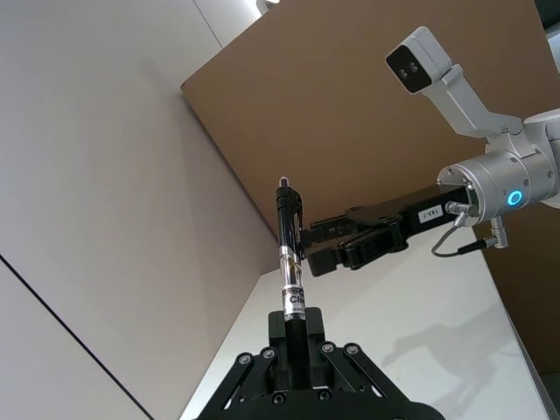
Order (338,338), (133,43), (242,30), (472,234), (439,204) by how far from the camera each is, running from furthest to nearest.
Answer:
(242,30) > (133,43) > (472,234) > (338,338) > (439,204)

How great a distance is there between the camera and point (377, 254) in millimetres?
253

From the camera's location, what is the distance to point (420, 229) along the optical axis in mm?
283

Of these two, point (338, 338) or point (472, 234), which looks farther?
point (472, 234)

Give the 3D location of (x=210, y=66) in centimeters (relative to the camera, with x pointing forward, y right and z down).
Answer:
(74.8, -15.5, -30.2)

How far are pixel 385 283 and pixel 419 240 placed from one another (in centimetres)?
11.5

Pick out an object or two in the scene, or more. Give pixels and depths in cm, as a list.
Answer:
- brown board (367,113): 68.8 cm
- pen (289,254): 17.9 cm

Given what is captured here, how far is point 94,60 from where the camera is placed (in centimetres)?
62.1

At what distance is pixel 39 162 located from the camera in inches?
19.86

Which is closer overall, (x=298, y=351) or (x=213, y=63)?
(x=298, y=351)

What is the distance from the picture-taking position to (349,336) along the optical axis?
0.49 m

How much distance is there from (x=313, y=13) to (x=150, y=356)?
0.67 meters

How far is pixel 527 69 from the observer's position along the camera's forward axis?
1.895ft

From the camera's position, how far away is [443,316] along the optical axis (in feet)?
1.41

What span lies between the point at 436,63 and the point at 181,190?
21.97 inches

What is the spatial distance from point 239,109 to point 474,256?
54.6 centimetres

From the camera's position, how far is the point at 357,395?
111 millimetres

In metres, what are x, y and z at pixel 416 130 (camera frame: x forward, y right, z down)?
(0.674, 0.264, -0.145)
